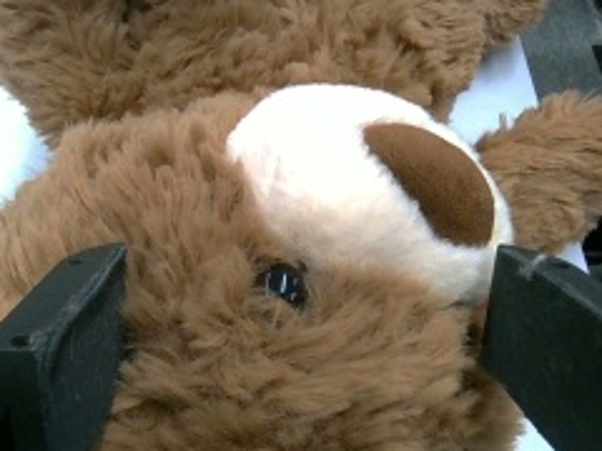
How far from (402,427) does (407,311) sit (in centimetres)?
1.8

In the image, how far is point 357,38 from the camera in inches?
7.40

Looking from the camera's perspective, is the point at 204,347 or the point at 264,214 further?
the point at 264,214

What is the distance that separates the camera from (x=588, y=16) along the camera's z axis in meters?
1.42

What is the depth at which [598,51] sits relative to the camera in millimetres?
1333

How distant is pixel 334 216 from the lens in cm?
10.5

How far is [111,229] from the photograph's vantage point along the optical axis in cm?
9.7

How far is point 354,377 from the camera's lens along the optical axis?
0.277ft

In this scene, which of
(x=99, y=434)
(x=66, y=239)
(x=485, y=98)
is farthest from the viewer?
(x=485, y=98)

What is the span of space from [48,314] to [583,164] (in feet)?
0.53

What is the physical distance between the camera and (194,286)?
0.09 m

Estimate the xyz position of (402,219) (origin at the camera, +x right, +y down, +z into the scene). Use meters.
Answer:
(0.017, -0.001, 0.094)

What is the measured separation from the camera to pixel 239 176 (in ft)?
0.38

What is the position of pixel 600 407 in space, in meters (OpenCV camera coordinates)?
(0.036, 0.022, 0.068)

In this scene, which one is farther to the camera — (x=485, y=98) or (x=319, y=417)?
(x=485, y=98)

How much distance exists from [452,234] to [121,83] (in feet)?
0.44

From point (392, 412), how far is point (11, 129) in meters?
0.26

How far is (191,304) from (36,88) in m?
0.14

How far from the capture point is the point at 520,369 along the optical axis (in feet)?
0.28

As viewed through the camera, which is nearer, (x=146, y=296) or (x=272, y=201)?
(x=146, y=296)

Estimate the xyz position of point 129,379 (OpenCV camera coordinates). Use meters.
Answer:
(-0.028, 0.025, 0.085)

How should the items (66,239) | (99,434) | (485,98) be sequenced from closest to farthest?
(99,434)
(66,239)
(485,98)

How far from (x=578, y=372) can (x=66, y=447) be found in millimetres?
66
